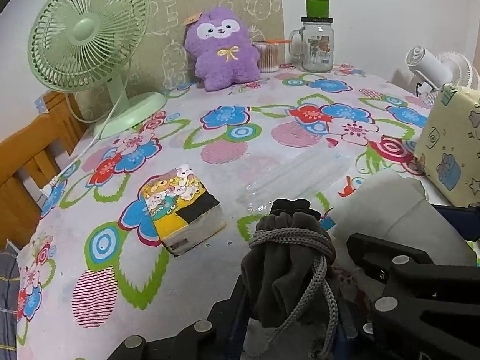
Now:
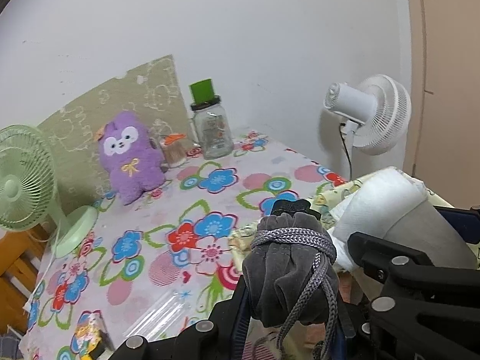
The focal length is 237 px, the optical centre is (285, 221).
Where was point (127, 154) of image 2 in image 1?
[226, 40]
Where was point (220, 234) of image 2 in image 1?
[357, 119]
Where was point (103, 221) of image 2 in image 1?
[178, 103]
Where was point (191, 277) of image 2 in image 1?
[338, 143]
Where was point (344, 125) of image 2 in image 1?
[420, 85]
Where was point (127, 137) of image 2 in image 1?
[227, 27]
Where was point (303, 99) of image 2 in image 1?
[385, 53]
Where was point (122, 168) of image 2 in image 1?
[219, 52]
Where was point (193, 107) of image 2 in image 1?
[304, 19]
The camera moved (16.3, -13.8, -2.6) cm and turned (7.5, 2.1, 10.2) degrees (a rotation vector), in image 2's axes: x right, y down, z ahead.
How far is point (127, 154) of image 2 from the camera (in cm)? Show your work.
In image 1: (226, 40)
Lens distortion: too large to triangulate
Depth by eye ≈ 42.8 cm
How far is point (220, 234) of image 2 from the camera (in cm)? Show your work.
In image 1: (357, 119)
Lens distortion: too large to triangulate
Depth by eye ≈ 34.7 cm
